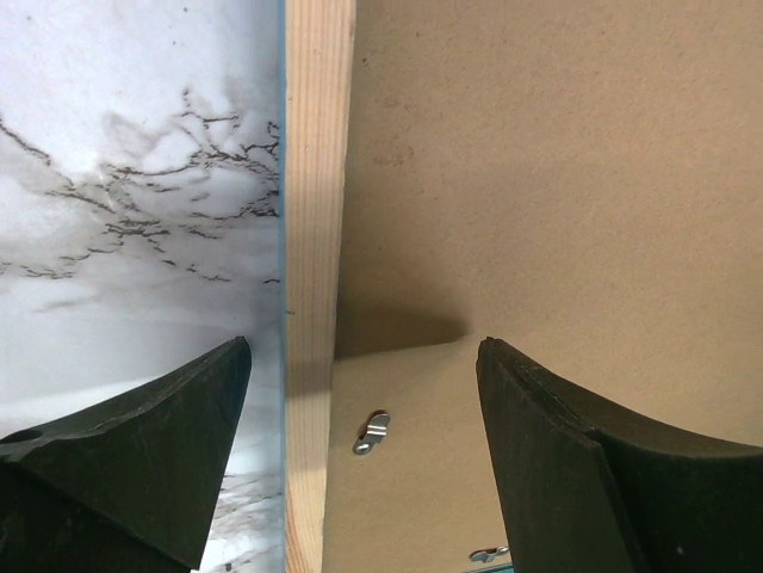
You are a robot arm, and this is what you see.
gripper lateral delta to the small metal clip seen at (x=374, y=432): right: 0.1 inches
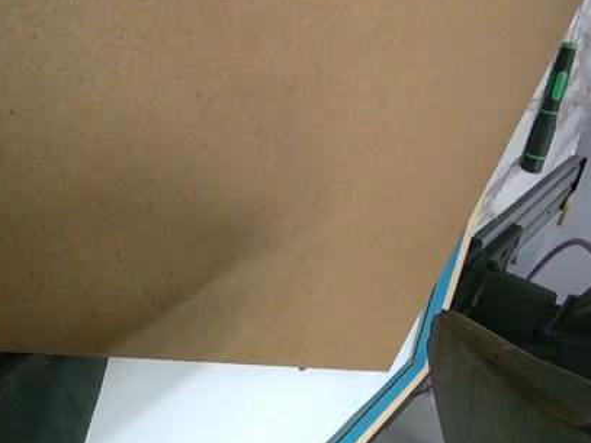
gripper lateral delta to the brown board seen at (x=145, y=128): left: 0.9 inches
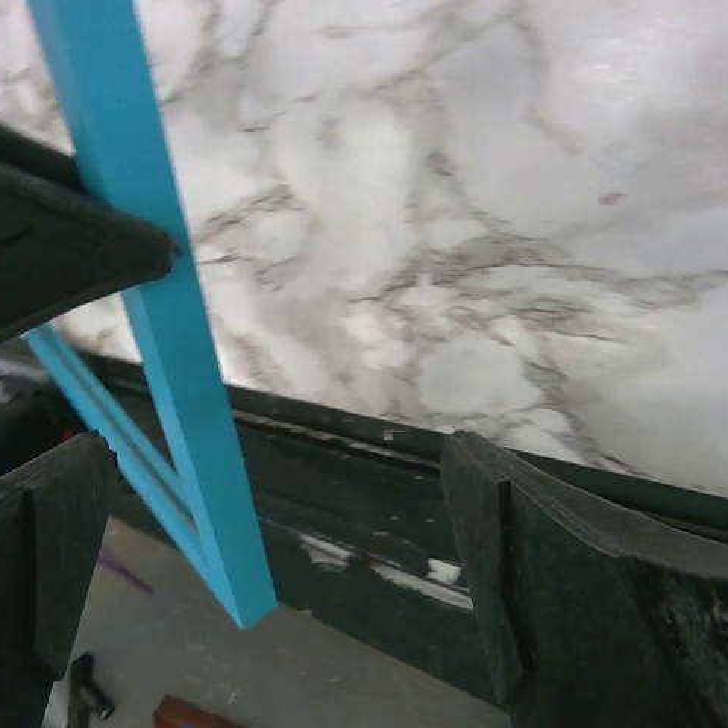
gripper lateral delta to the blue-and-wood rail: left: 1.3 inches
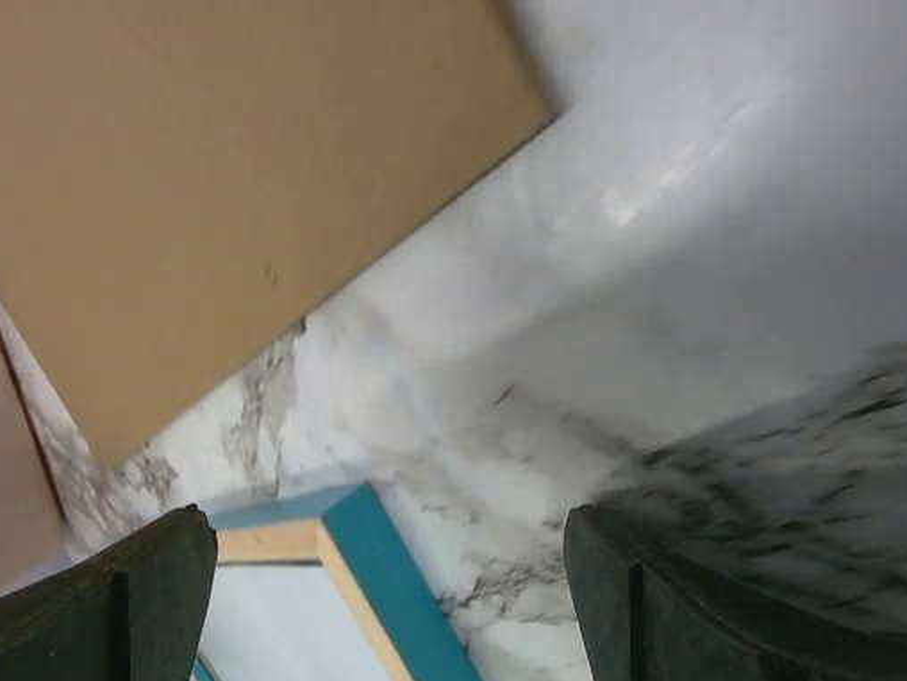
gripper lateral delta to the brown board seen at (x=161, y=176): left: 2.8 inches
